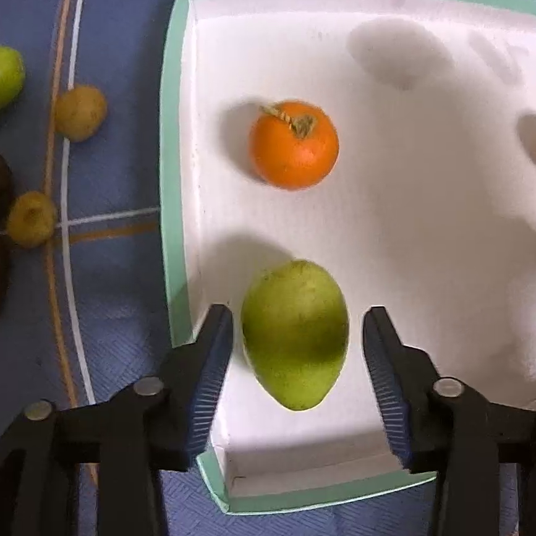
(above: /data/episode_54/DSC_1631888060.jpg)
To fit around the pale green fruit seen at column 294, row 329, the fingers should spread 34 millimeters.
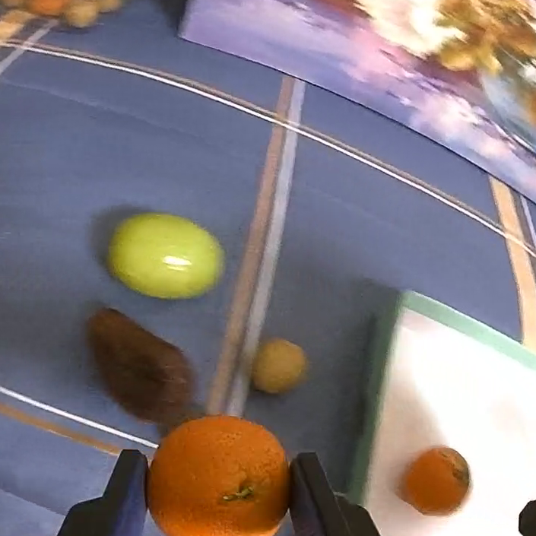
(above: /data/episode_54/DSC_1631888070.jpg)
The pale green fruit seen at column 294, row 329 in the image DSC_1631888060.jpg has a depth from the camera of 106 millimeters.
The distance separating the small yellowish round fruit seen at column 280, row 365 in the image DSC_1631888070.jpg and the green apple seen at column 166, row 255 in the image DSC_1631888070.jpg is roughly 70 millimeters.
